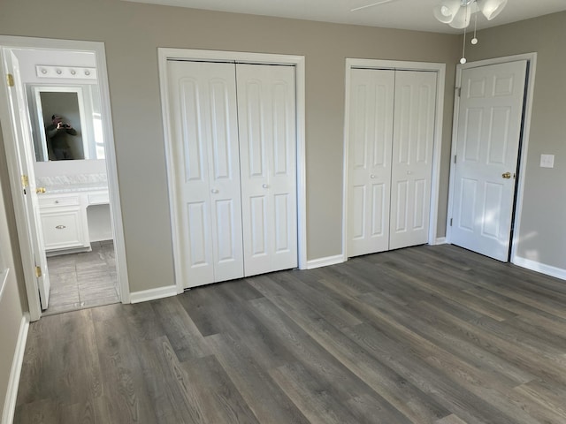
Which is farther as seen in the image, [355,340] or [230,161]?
[230,161]

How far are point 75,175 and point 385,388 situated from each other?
446 cm

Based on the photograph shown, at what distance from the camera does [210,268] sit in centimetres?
386

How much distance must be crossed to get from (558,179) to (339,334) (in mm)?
2606

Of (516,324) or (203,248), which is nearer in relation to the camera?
(516,324)

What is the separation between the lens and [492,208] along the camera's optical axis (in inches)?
174

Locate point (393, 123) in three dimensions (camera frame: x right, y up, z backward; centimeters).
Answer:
(121, 97, -447)

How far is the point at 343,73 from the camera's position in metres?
4.08

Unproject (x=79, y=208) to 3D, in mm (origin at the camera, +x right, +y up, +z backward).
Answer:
(-2425, 37, -4867)

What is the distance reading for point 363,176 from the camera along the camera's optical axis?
446 cm

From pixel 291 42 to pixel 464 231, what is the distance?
2916 millimetres

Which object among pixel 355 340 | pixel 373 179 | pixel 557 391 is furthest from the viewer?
pixel 373 179

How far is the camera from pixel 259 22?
3609 mm

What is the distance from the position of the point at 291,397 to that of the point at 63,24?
2.97 m

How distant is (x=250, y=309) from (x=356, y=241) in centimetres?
168

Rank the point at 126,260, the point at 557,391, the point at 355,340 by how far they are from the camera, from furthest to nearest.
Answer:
the point at 126,260, the point at 355,340, the point at 557,391

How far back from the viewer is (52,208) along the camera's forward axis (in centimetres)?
475

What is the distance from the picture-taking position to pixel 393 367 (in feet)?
8.38

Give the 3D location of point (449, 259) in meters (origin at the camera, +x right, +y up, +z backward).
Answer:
(1.84, -0.52, -4.50)

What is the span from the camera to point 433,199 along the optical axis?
16.1ft

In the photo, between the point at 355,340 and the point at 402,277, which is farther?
the point at 402,277

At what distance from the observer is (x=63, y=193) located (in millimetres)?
4766

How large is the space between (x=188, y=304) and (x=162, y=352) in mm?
748
